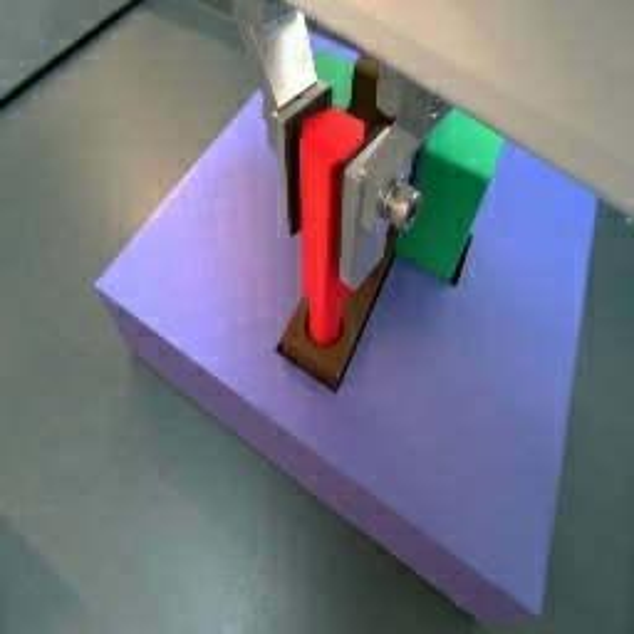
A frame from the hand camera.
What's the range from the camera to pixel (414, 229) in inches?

roughly 7.9 in

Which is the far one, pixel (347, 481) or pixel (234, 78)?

pixel (234, 78)

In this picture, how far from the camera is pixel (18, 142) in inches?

roughly 12.8 in

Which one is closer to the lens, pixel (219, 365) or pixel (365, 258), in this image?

pixel (365, 258)

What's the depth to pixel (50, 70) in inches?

roughly 14.6 in

